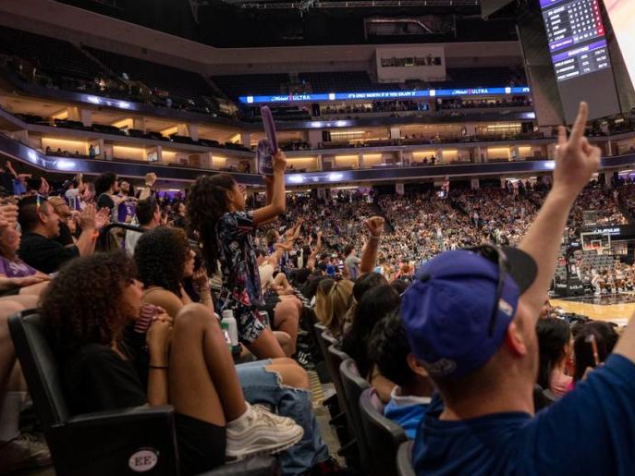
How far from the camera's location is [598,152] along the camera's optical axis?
1374 millimetres

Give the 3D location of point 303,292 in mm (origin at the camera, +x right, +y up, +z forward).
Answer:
(-199, -825, 8470)

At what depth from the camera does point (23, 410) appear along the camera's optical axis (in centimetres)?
345

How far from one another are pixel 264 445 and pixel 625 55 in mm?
6959

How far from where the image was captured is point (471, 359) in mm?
921

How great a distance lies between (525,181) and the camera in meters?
38.2

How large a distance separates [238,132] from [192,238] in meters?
33.1

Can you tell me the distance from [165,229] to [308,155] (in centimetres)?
3430

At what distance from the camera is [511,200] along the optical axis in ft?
112

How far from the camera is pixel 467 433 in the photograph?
3.19 ft

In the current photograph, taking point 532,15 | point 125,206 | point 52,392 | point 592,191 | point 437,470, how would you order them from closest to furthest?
point 437,470 → point 52,392 → point 125,206 → point 532,15 → point 592,191

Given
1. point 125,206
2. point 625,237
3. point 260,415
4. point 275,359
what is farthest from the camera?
point 625,237

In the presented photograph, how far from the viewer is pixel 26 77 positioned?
25592 millimetres

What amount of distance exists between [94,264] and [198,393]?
646 mm

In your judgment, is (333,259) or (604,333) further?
(333,259)

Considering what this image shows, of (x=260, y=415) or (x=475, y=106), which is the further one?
(x=475, y=106)

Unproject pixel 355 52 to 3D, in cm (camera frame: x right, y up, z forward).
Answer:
(264, 1279, 3812)

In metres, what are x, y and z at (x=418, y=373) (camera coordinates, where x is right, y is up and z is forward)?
(0.34, -0.46, 1.85)

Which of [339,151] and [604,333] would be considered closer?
[604,333]

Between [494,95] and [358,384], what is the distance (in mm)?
40806

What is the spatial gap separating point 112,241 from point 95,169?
23078 millimetres

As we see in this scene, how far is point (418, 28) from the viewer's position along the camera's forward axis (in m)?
39.0

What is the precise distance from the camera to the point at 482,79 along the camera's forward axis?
3923 centimetres
